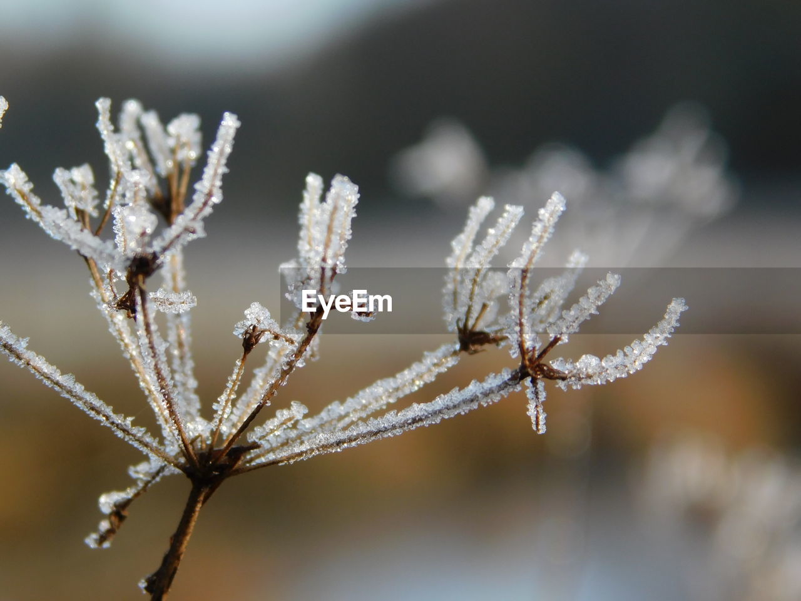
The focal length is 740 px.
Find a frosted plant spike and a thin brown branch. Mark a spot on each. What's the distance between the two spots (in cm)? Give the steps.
Frosted plant spike: at (397, 420), depth ≈ 4.9 cm
Thin brown branch: at (164, 382), depth ≈ 4.7 cm
Gap in the image plane ≈ 1.5 cm
Depth gap = 4.9 − 4.7 = 0.2 cm
Distance = √(gap in the image plane² + depth gap²) = √(1.5² + 0.2²) = 1.5 cm
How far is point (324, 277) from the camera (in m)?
0.047
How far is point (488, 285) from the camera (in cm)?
5.3
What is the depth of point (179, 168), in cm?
5.6
